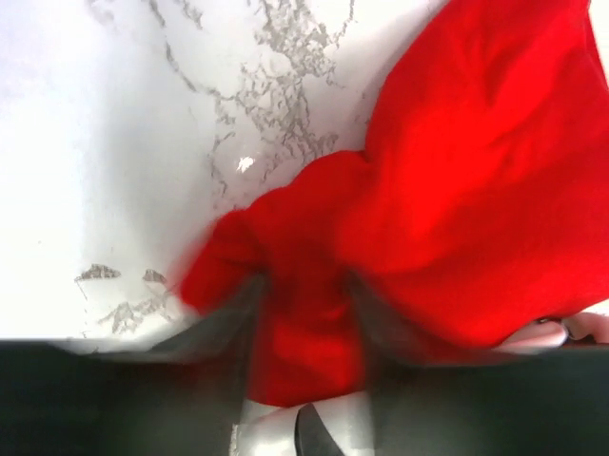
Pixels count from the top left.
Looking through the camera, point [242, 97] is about 142 millimetres away.
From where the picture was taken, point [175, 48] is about 127 millimetres away.
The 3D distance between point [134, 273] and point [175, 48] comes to 85 millimetres.
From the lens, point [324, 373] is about 165 millimetres away.
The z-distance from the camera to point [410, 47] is 162 millimetres.
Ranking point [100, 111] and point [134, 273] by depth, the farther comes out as point [134, 273].
